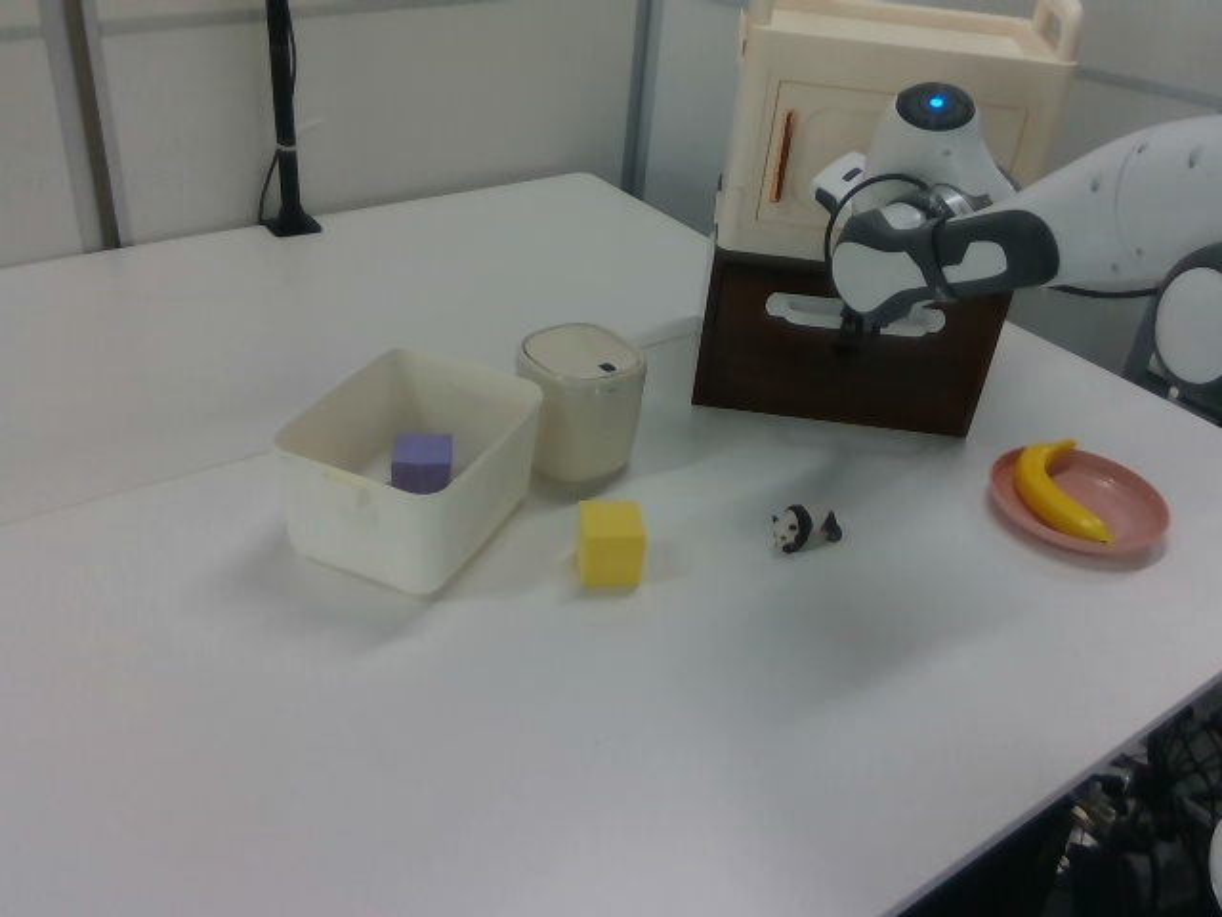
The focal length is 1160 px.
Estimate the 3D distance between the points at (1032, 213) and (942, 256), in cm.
9.0
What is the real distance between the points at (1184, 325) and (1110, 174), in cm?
17.8
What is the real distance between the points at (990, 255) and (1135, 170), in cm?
12.5
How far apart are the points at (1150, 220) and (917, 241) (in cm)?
20.5
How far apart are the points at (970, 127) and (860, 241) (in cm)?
14.1
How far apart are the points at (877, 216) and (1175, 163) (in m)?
0.291
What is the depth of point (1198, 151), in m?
0.742
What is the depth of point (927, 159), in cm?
103.0
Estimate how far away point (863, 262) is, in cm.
100.4
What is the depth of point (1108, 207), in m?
0.806
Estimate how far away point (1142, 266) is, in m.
0.807
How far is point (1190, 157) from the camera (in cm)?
74.5
